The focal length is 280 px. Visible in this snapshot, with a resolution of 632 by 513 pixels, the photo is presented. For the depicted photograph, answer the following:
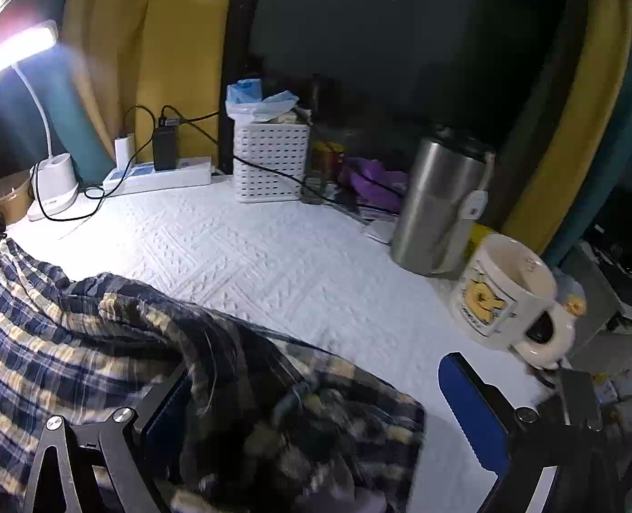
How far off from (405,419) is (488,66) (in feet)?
2.113

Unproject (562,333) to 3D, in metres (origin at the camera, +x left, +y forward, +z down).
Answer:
(-0.234, 0.180, 0.068)

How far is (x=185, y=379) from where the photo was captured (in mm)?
86

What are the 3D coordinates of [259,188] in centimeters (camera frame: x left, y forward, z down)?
(7.9, 37.6, -9.5)

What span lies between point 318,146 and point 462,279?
323mm

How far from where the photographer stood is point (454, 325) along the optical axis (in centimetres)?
25.6

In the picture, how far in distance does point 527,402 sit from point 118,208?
1.849ft

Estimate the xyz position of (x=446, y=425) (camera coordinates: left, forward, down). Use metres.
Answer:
(-0.102, 0.171, 0.131)

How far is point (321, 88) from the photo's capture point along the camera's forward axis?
42.1 cm

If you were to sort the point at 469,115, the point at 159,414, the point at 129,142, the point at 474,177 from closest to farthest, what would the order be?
the point at 159,414, the point at 474,177, the point at 129,142, the point at 469,115

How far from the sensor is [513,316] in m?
0.205

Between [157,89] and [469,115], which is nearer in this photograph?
[157,89]

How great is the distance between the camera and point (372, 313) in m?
0.257

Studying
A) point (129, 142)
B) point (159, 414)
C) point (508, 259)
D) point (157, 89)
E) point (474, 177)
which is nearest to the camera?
point (159, 414)

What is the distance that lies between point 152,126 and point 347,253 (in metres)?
0.376

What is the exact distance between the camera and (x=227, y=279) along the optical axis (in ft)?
0.870

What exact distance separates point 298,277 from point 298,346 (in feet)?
0.340

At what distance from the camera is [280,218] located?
0.363 m

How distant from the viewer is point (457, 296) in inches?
10.40

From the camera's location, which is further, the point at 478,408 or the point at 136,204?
the point at 136,204

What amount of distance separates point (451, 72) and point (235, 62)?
402 mm

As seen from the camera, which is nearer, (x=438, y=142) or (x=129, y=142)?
(x=438, y=142)

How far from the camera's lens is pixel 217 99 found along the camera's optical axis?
1.191ft
